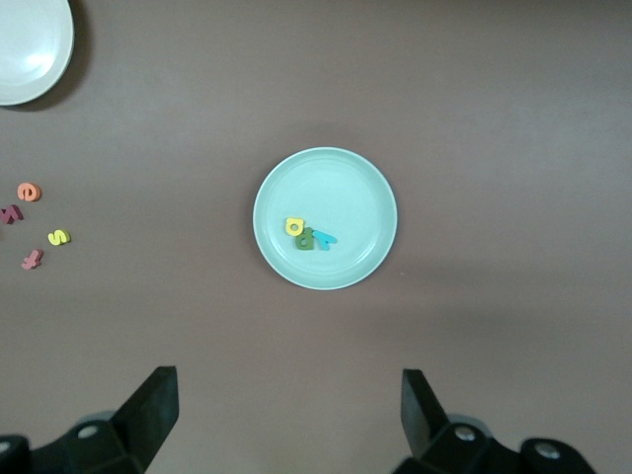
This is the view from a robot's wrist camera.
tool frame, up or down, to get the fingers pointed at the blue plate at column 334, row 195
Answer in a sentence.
In the gripper's frame, the vertical direction toward the blue plate at column 334, row 195 is up.
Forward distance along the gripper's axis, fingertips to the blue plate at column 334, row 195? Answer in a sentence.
The along-axis distance from the fingertips to the blue plate at column 334, row 195 works out to 388 millimeters.
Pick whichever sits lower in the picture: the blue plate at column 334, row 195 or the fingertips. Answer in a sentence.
In the picture, the fingertips appear lower than the blue plate at column 334, row 195.
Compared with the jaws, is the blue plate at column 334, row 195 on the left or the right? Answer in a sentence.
To reach the blue plate at column 334, row 195, the hand has to go right.
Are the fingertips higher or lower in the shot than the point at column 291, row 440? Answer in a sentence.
In the shot, the fingertips appear higher than the point at column 291, row 440.
